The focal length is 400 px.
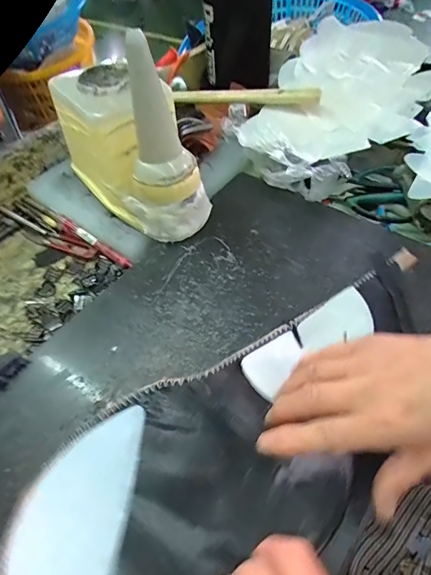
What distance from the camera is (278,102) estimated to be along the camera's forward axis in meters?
0.554

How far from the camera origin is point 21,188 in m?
0.547

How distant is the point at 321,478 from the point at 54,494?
0.182m

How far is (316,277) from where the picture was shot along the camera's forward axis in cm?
41.7

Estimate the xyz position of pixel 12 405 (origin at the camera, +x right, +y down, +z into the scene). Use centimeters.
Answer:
(-17.6, 10.2, 34.6)

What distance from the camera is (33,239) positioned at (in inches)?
20.29

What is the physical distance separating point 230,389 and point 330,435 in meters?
0.078

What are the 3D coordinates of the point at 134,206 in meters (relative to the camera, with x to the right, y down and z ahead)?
(-0.091, -0.091, 0.449)

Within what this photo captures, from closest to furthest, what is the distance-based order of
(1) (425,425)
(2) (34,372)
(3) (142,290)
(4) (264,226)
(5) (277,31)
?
(1) (425,425) → (2) (34,372) → (3) (142,290) → (4) (264,226) → (5) (277,31)

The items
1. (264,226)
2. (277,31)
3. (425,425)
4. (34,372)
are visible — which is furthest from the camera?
(277,31)

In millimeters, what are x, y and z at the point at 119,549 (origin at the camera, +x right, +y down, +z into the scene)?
(-60, 164, 251)

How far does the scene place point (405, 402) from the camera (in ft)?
0.740

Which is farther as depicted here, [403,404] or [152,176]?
[152,176]

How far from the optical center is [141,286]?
42.2 cm

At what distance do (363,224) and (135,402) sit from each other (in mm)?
325

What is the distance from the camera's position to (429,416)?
223mm

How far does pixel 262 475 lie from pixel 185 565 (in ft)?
0.230

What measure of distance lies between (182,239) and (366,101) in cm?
36.5

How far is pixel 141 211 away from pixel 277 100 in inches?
10.36

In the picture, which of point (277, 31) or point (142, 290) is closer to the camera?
point (142, 290)

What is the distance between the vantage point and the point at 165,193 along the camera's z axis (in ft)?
1.362

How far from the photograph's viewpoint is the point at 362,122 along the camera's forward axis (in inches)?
24.81

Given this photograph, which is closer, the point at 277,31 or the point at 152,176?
the point at 152,176
